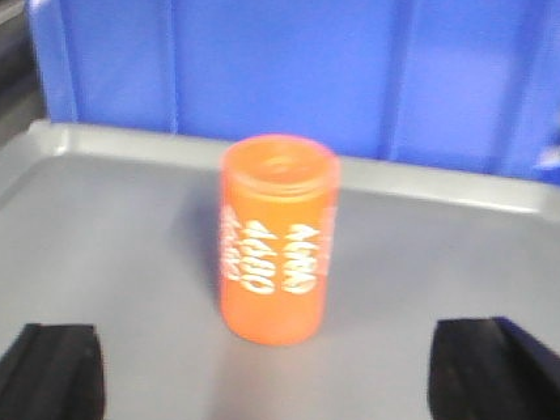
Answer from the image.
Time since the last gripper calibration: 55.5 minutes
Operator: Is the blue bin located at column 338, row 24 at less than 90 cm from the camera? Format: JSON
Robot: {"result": true}
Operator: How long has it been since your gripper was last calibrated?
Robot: It has been 55.5 minutes since my gripper was last calibrated.
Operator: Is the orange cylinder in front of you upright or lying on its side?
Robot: Upright
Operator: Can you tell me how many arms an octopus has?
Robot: Eight arms
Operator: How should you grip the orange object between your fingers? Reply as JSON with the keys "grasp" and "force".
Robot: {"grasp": "close both fingers on opposite sides of its body", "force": "gentle but firm"}
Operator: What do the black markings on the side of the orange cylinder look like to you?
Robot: The markings are white, not black.
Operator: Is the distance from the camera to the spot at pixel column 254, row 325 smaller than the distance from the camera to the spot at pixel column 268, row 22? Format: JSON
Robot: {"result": true}
